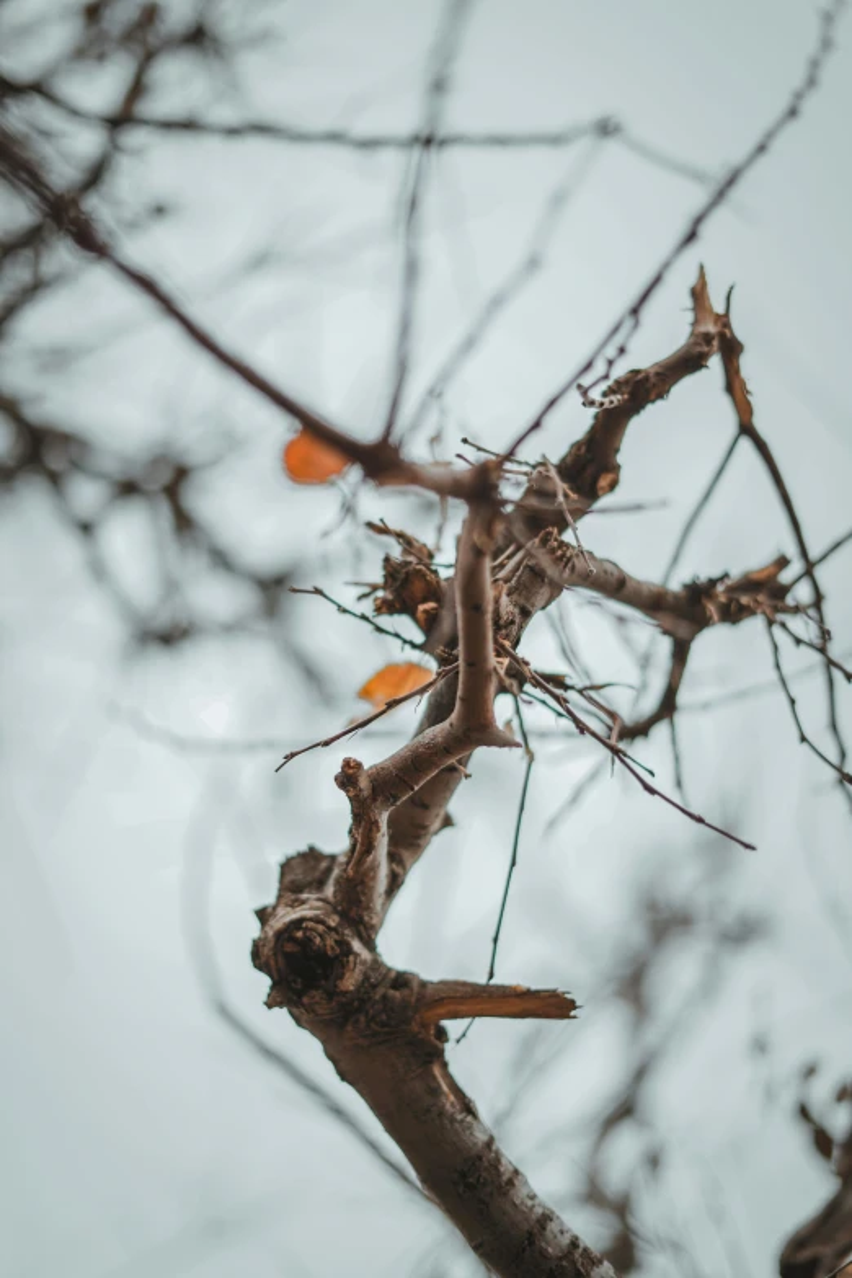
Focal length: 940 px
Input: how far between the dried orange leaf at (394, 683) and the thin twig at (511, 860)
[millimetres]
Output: About 149mm.
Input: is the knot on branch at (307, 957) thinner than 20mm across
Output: No.
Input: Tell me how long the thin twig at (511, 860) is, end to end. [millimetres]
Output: I make the thin twig at (511, 860) about 173mm.
